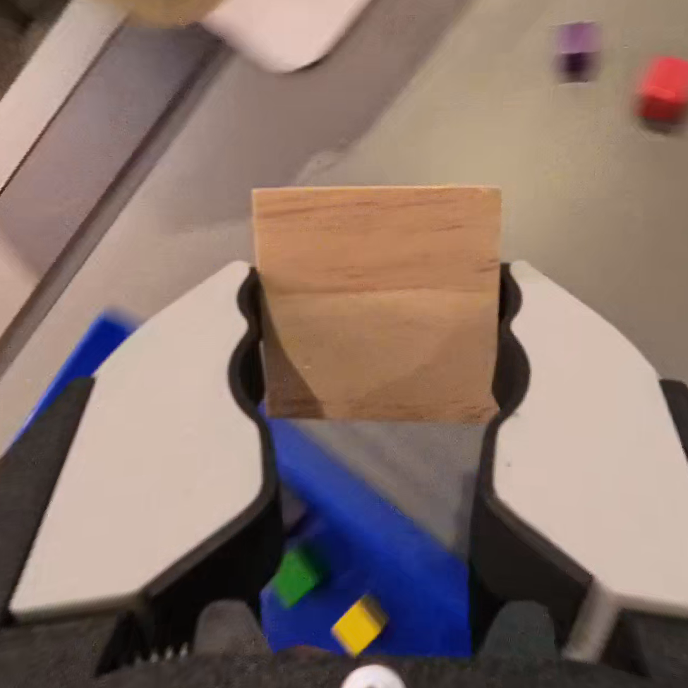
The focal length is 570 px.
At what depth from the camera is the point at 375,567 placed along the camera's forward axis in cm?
35.2

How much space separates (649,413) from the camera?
0.082 meters

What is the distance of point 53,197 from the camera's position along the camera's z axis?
1.574ft

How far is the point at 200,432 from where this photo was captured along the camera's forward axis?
0.083 metres

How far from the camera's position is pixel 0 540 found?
0.234 ft

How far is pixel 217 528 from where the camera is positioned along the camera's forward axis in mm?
71

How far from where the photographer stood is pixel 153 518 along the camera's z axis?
7.2 centimetres

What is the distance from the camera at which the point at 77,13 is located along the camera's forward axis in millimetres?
493
